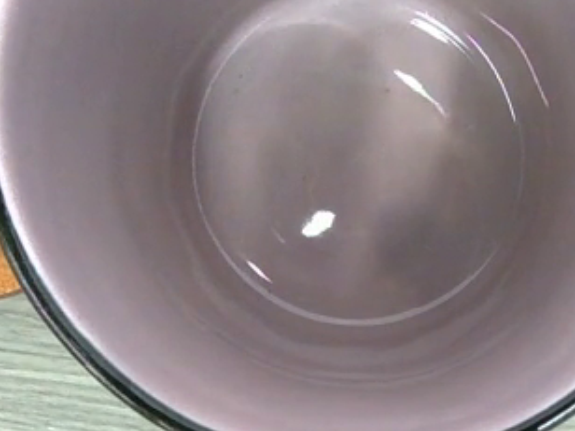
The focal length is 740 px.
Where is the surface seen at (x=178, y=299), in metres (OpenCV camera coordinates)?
(-0.016, 0.013, 0.113)

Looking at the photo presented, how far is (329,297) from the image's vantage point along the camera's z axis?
134 millimetres

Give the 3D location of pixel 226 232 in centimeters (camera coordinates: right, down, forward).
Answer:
(-1.1, 0.3, 13.5)

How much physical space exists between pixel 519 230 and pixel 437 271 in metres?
0.02

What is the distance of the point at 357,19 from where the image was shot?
5.31 inches

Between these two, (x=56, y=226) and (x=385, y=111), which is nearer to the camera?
(x=56, y=226)

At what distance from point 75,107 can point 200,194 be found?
35mm

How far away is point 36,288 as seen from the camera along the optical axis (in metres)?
0.09

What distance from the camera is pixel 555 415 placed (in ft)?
0.28

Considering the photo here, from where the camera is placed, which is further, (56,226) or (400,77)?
(400,77)

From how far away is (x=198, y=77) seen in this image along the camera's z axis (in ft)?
0.43

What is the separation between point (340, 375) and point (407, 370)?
0.01m

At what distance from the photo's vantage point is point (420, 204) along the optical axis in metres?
0.14

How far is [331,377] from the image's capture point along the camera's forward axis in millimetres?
112

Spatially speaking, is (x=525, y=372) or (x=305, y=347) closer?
(x=525, y=372)

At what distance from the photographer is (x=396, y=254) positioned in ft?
0.44

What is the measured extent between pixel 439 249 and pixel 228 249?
3.8cm

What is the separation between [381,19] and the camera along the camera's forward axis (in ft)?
0.44

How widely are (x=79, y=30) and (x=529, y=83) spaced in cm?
7.2

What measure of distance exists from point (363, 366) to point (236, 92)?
5.4cm

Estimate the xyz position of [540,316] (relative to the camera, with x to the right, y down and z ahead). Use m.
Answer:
(0.037, 0.015, 0.104)
